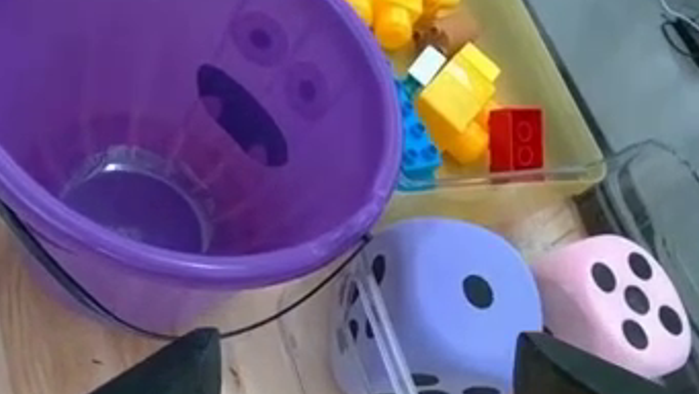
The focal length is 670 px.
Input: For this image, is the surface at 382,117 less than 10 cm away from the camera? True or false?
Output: False.
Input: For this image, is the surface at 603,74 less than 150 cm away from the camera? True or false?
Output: False.
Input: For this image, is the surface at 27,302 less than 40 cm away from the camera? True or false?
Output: True.
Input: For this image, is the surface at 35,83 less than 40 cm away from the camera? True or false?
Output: True.
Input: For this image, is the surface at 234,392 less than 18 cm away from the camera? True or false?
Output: False.
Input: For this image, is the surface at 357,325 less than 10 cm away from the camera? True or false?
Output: False.
